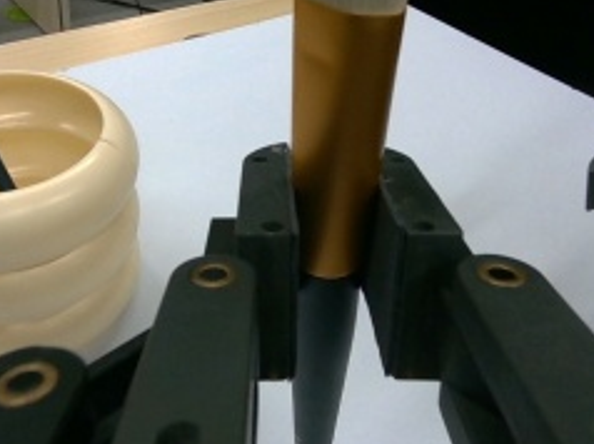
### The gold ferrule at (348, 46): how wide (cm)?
About 1.4 cm

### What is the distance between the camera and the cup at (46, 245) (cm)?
About 23.4 cm

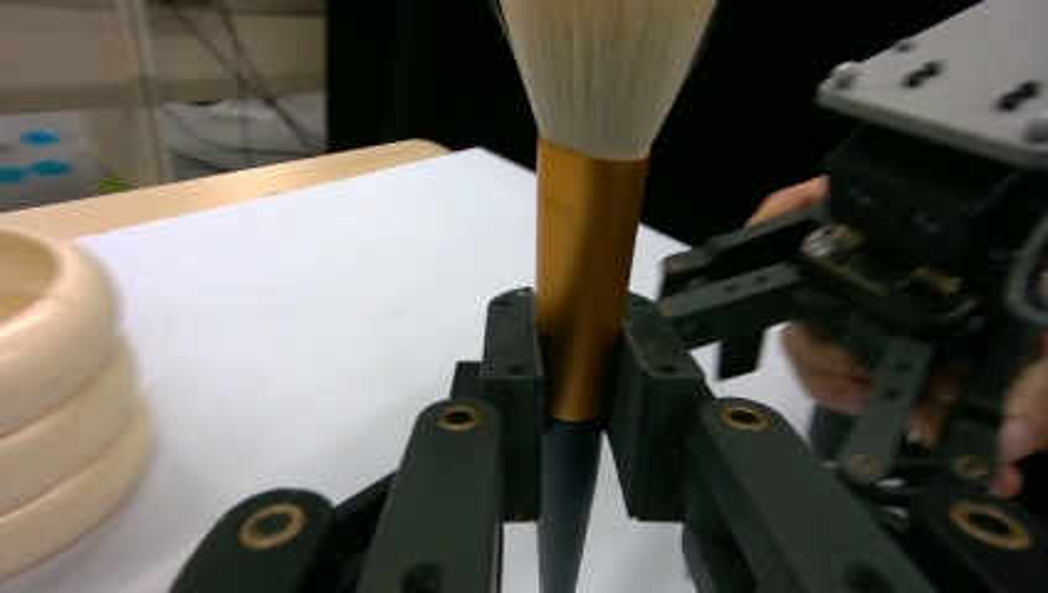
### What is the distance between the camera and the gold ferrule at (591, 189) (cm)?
About 7.7 cm

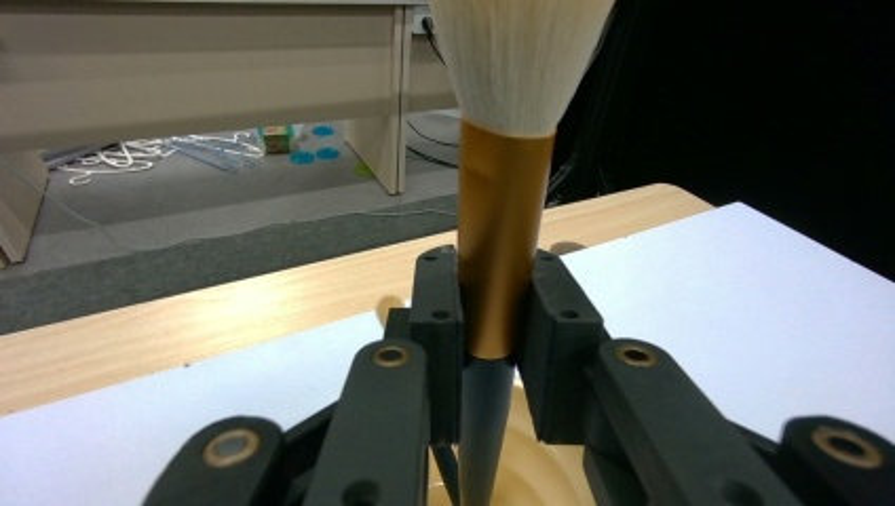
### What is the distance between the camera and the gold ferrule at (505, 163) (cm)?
About 7.7 cm

